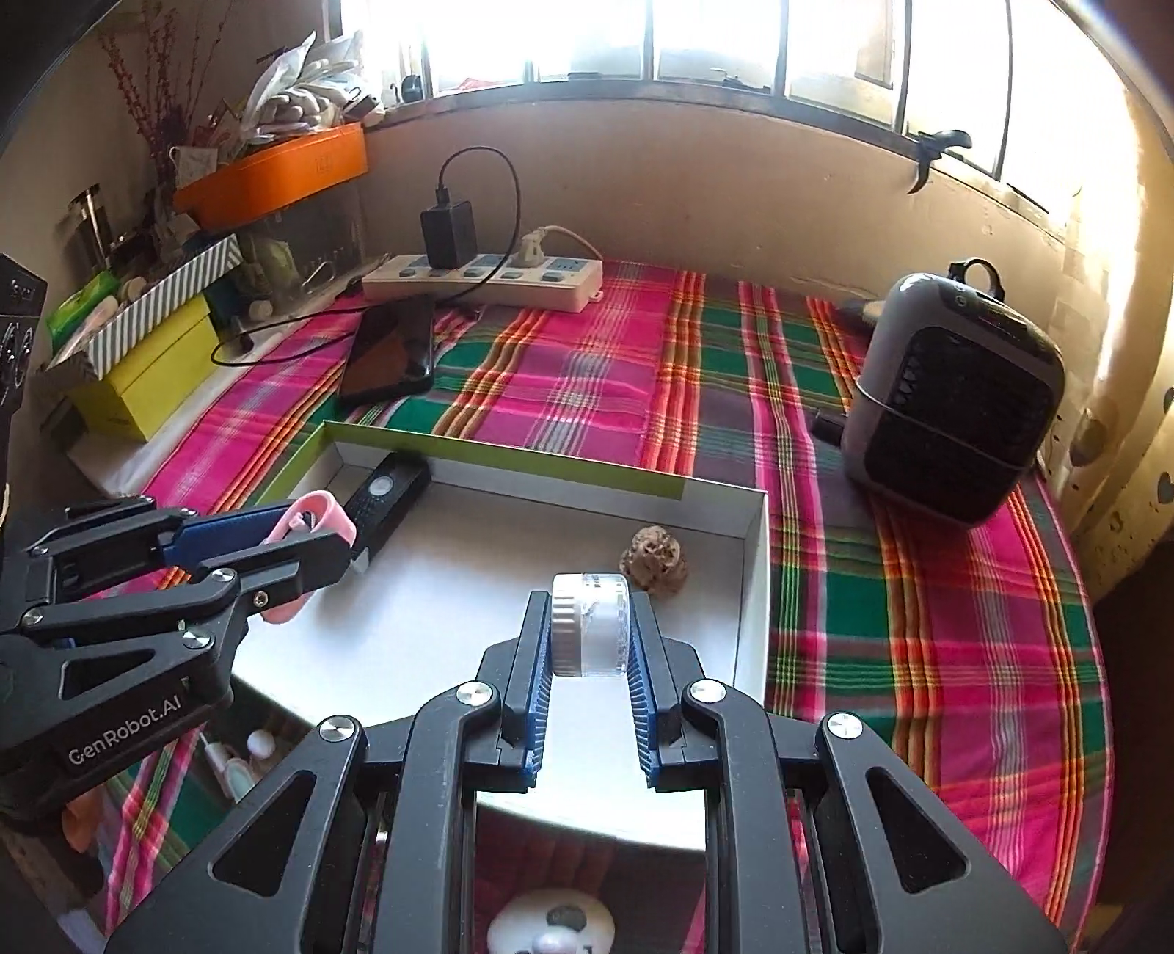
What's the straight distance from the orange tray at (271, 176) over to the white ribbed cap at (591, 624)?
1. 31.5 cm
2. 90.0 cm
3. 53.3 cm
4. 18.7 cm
3
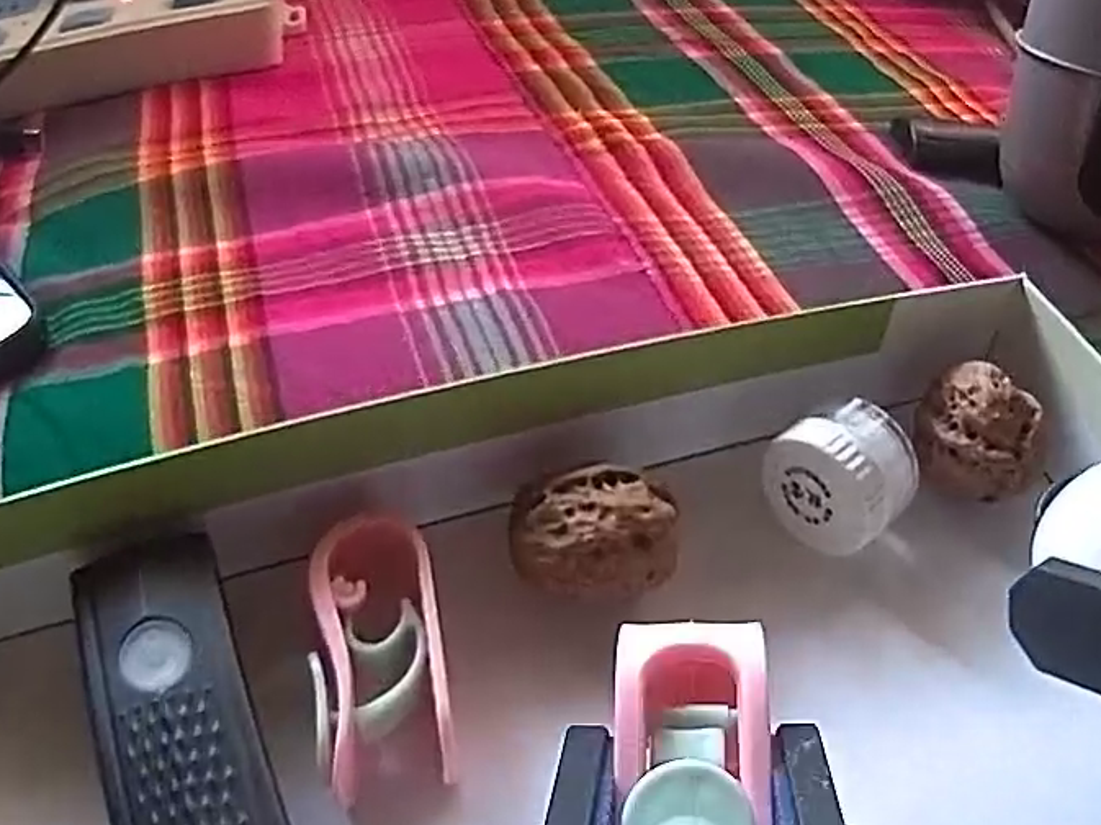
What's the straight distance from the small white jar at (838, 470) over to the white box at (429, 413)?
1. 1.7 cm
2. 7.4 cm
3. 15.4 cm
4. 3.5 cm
2
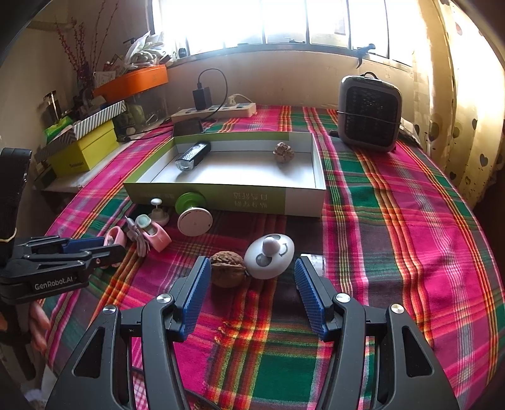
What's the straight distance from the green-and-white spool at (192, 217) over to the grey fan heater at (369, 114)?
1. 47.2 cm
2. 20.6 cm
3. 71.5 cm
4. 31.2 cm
4
